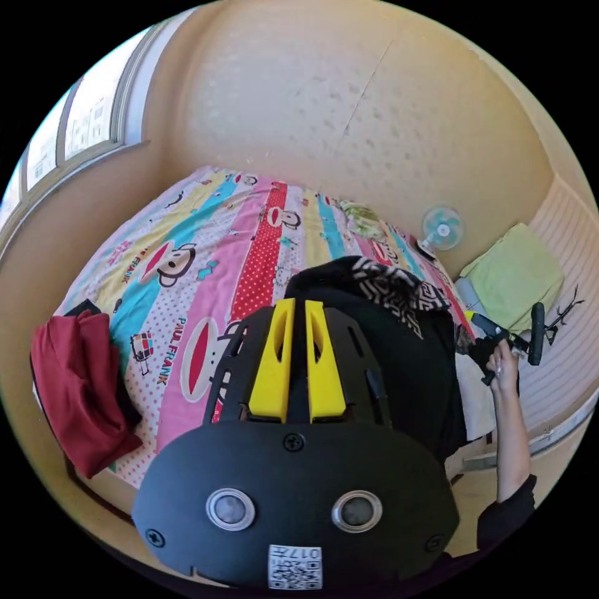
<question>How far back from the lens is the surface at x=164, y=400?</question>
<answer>Close to 258 millimeters.</answer>
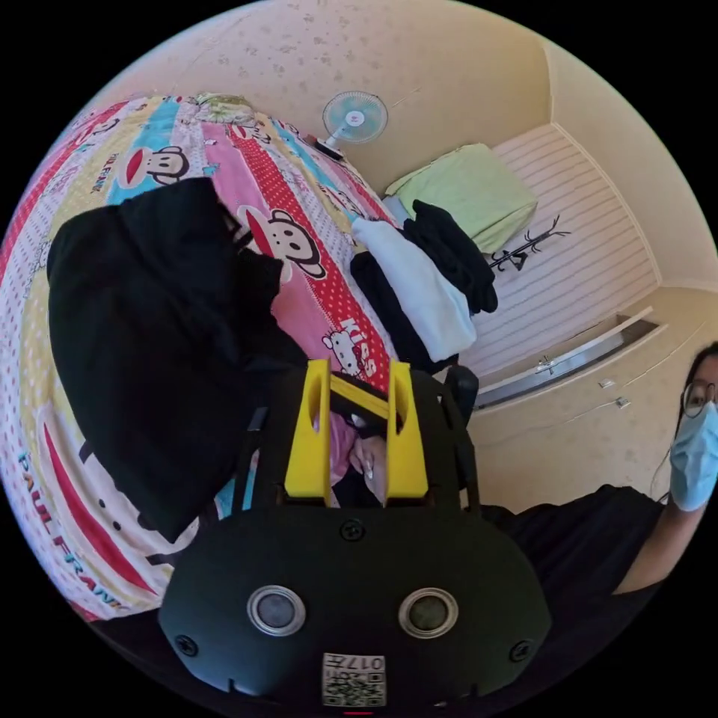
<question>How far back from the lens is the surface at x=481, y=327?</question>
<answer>Close to 2086 millimeters.</answer>
